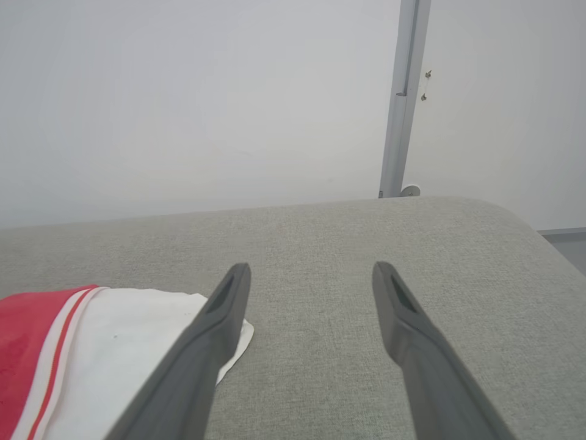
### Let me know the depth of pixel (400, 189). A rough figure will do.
Approximately 640 millimeters.

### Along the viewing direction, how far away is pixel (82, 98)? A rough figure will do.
The depth is 466 millimeters.

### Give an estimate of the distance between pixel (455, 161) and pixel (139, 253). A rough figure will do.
That's roughly 609 millimeters.

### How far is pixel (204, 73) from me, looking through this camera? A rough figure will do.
Somewhere near 462 millimeters.

